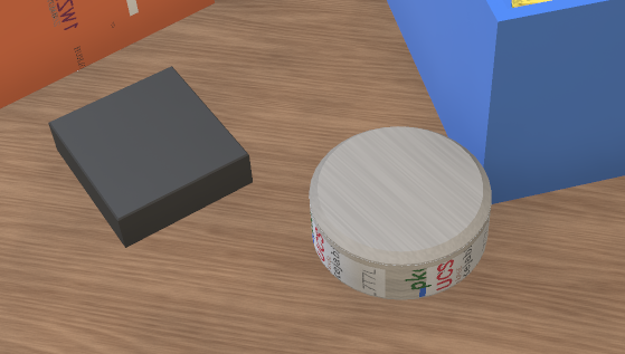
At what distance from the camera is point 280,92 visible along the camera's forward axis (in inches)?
23.50

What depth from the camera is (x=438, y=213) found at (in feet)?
1.602

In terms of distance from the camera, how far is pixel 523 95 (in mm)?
482

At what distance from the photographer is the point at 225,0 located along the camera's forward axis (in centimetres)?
65.3

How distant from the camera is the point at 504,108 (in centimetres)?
48.6

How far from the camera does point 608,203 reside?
0.532 metres

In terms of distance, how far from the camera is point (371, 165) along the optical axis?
1.672ft

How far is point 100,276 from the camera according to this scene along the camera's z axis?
518 millimetres

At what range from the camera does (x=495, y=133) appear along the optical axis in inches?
19.56

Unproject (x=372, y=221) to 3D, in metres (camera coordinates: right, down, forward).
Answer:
(0.027, 0.020, 0.487)
